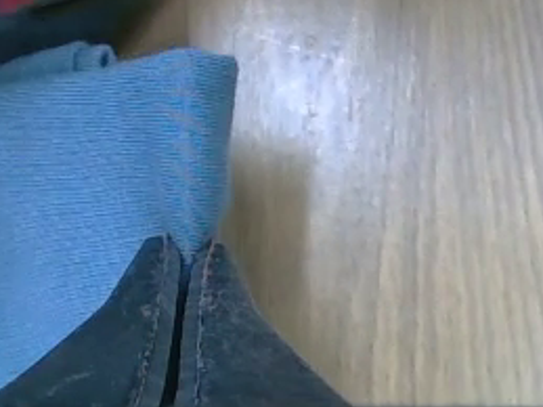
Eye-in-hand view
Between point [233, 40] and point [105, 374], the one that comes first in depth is point [105, 374].
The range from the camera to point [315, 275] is 21.1 centimeters.
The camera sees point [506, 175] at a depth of 20.6 centimeters.
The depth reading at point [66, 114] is 17.1 centimeters.
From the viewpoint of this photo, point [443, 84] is 20.9 centimeters away.
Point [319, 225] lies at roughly 21.1 centimeters from the camera.
